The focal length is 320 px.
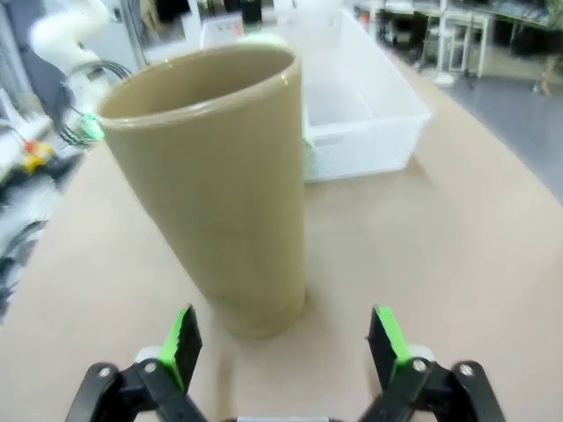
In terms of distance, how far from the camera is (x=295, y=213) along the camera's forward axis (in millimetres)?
138

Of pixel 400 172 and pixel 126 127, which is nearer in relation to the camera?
pixel 126 127

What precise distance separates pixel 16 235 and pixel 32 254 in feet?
1.193

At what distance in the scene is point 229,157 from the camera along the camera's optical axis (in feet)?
0.322

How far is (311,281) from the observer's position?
0.229 metres

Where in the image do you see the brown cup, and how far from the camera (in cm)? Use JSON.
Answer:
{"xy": [215, 185], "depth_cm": 10.4}

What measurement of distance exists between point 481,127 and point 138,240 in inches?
17.42

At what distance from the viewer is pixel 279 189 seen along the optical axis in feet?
0.395

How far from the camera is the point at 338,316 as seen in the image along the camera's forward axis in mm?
206

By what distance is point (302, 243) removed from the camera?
0.166m

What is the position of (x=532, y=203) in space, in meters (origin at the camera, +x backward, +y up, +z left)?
(-0.255, 0.020, -0.255)

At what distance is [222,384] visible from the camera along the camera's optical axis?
0.589ft

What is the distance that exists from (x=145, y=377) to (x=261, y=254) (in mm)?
72

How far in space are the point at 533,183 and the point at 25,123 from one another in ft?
4.820

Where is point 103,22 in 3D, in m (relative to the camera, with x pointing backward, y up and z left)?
(-0.663, 0.560, 0.502)

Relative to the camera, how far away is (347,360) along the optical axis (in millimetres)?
183

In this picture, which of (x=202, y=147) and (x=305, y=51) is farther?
(x=305, y=51)

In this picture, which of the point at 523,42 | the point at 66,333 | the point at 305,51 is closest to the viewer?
the point at 66,333
